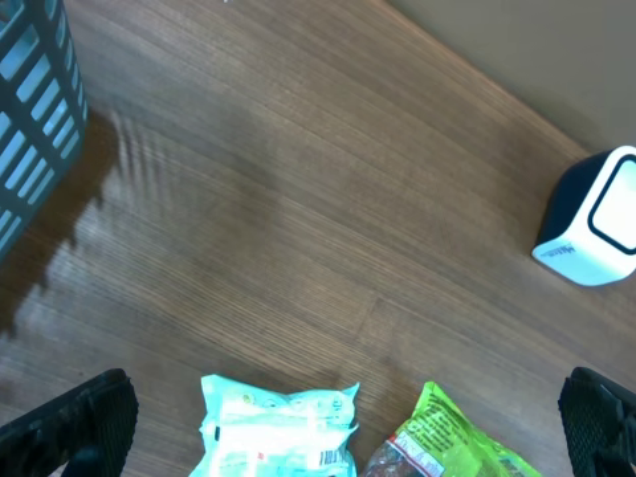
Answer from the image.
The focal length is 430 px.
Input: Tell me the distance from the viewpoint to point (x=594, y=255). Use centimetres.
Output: 38.9 centimetres
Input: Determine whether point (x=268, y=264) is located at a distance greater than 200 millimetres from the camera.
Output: Yes
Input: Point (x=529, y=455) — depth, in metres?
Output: 0.400 metres
